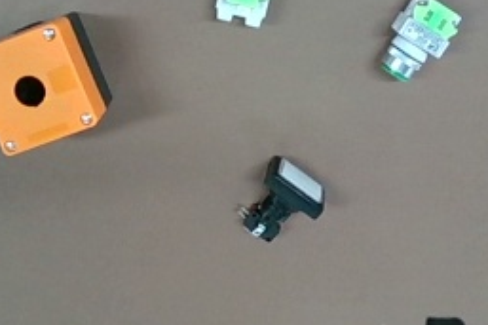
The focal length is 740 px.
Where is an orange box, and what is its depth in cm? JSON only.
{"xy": [38, 84], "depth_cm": 52.1}
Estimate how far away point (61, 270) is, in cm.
60.4
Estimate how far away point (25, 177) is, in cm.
58.7
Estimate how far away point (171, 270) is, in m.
0.606
